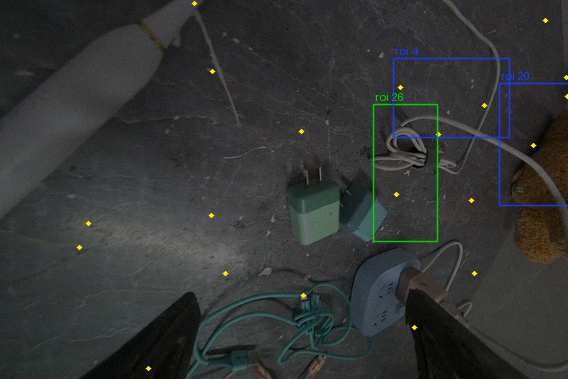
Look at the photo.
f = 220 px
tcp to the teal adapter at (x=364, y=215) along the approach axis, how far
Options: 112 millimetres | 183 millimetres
112 millimetres
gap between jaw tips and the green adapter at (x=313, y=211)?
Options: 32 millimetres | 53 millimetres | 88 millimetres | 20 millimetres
88 millimetres
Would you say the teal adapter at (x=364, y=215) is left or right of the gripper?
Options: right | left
right
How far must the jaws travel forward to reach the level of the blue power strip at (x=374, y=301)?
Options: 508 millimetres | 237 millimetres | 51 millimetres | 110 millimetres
110 millimetres
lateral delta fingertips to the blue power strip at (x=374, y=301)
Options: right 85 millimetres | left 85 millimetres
right 85 millimetres
